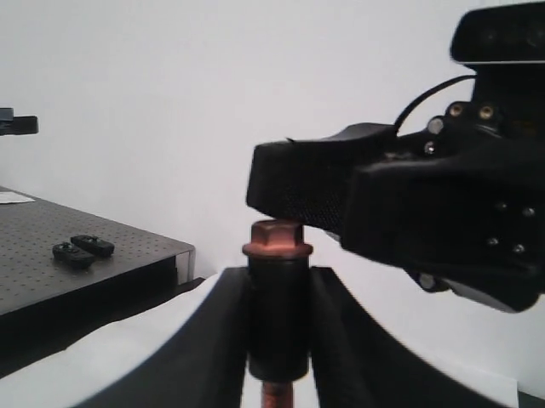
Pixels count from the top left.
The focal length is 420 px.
Where along the depth axis is the spot at pixel [501, 286], counting from the camera?
about 14.7 centimetres

Where along the depth axis is the spot at pixel [209, 270], counting from the camera?
about 92.2 centimetres

Where along the depth axis is the spot at pixel [421, 122], counting from the camera?
about 63.0 centimetres

Where along the depth axis is the spot at pixel [117, 14], counting from the camera?
about 92.8 centimetres

